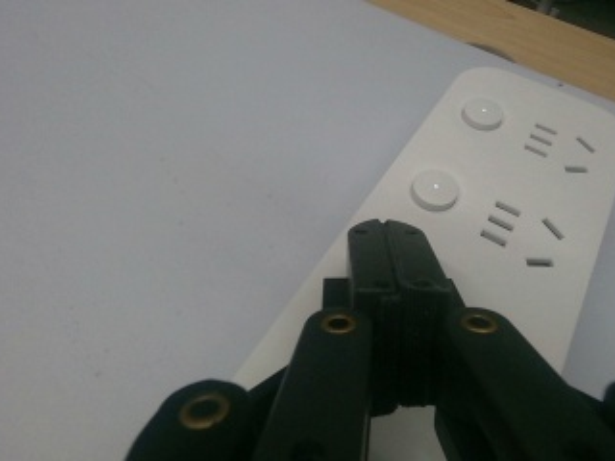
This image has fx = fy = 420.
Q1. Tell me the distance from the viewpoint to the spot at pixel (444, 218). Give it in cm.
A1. ~12 cm

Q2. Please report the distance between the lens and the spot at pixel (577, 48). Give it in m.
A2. ~0.24 m

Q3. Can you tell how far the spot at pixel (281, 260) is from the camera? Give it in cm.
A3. ~15 cm

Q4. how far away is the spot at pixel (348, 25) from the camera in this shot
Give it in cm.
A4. ~22 cm

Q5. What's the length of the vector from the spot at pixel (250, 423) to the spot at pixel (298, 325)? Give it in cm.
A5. ~3 cm

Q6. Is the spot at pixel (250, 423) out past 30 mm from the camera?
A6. yes

